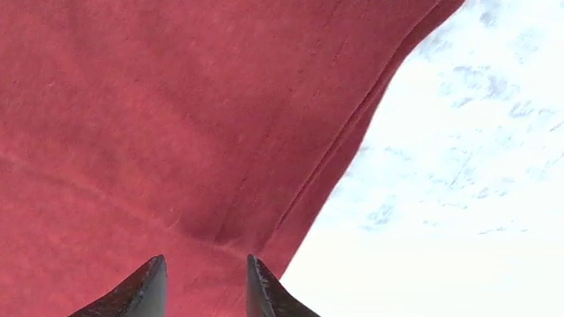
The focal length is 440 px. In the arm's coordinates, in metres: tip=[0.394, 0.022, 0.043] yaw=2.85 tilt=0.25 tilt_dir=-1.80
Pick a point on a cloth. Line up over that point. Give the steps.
Cloth: at (76, 116)
Spot straight below the gripper: (208, 217)
Error right in the image: about -0.045 m
Error up in the image: about 0.042 m
Image right, in the arm's axes = (cos(yaw), sin(yaw)) = (cos(2.85), sin(2.85)) = (-0.958, 0.287)
Image up, in the arm's axes = (-sin(yaw), cos(yaw)) = (-0.287, -0.958)
Move = error right * image right + error up * image up = -0.045 * (-0.958, 0.287) + 0.042 * (-0.287, -0.958) = (0.031, -0.053) m
New position = tip + move = (0.394, 0.022) + (0.031, -0.053) = (0.425, -0.031) m
Length of the move = sqrt(0.031^2 + (-0.053)^2) = 0.061 m
Lined up before moving (within 0.02 m)? 0.061 >= 0.02, so no
